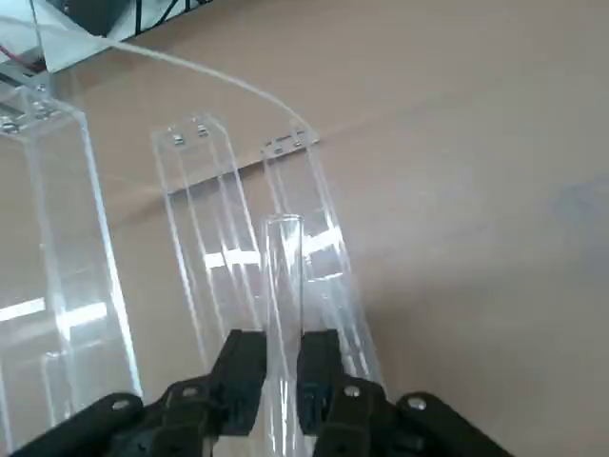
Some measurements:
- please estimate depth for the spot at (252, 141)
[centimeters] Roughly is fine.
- 36cm
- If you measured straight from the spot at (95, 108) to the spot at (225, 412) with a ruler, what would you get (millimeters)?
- 407mm
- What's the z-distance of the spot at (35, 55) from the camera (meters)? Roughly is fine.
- 0.42m
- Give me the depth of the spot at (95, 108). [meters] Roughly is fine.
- 0.40m
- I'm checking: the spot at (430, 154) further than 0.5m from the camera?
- no
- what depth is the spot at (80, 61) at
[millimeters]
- 408mm
